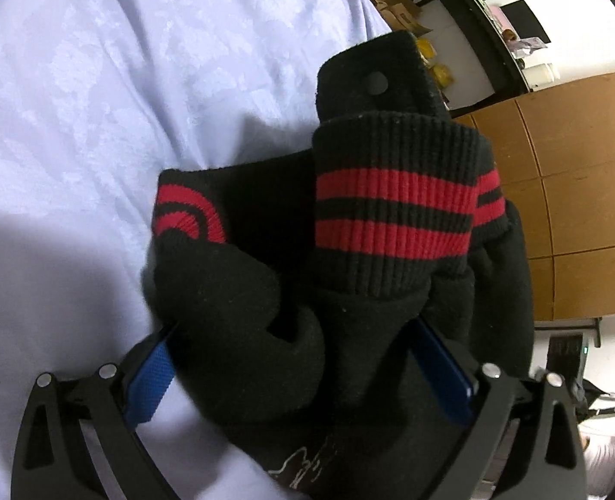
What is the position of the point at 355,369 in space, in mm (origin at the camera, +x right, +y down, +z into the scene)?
(19, 46, 93)

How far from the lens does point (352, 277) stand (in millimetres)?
90

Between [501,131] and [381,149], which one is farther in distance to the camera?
[501,131]

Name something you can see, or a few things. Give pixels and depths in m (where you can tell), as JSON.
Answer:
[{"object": "pale lavender bed sheet", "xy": [106, 96]}, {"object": "black jacket", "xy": [386, 320], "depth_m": 0.091}, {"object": "wooden cabinet", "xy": [579, 191]}]

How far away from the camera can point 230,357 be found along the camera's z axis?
0.08 m

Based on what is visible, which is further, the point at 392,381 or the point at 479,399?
the point at 392,381

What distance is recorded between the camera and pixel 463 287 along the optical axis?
0.09m

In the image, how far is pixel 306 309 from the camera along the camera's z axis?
0.09 metres

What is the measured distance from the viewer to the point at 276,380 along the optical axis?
0.08 metres

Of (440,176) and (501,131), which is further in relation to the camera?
(501,131)

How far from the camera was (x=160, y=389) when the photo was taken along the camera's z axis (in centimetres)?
7.6

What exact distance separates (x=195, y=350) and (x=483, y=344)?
0.443ft

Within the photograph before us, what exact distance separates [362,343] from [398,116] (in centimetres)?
7.9

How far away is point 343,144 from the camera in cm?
8.3

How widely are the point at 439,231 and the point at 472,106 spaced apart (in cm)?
153.8

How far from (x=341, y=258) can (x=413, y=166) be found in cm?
4.0

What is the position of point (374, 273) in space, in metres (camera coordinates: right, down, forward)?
(0.023, 0.008, 0.088)

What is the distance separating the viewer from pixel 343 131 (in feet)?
0.27
